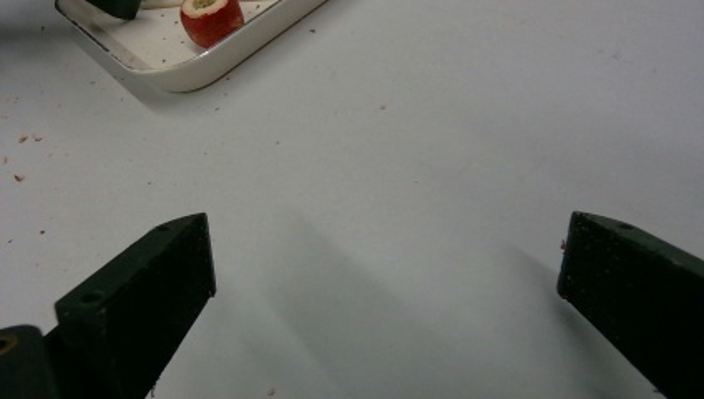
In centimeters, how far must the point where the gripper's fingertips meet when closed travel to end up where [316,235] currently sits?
2.4

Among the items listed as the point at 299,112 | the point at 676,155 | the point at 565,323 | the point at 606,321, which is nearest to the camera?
the point at 606,321

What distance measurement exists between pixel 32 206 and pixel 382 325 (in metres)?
0.156

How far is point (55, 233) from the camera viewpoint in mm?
143

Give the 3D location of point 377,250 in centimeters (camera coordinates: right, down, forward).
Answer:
(0.9, 1.6, 11.7)

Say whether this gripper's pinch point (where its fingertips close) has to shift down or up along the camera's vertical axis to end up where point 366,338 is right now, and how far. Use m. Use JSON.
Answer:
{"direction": "down", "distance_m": 0.033}

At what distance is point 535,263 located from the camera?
0.348 feet

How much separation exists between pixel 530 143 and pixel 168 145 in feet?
0.488

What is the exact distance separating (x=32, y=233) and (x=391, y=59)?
0.168m

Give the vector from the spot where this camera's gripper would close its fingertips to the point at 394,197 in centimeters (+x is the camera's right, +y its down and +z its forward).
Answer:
(0.6, -0.7, 1.4)

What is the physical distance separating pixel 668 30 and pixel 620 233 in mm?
133

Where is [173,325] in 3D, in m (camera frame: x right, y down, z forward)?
(-0.036, 0.025, 0.072)

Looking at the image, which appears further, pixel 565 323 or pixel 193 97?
pixel 193 97

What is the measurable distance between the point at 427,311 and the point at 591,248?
46 millimetres

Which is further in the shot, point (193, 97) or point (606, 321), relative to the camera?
point (193, 97)

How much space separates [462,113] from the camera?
0.142m

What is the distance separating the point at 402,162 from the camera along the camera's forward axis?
13.4 centimetres

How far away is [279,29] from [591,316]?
0.181 meters

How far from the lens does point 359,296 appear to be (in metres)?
0.109

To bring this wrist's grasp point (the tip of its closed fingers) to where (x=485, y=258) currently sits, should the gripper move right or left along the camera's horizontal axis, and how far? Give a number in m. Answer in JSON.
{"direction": "right", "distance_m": 0.032}

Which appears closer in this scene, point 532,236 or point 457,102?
point 532,236

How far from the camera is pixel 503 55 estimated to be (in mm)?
156

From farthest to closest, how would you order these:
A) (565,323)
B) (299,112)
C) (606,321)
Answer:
(299,112), (565,323), (606,321)

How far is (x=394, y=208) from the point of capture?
0.407 ft

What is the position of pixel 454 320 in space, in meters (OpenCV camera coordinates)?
(0.029, 0.034, 0.101)

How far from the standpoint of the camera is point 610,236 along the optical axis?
7.2 cm

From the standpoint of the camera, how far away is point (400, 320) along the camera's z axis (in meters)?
0.104
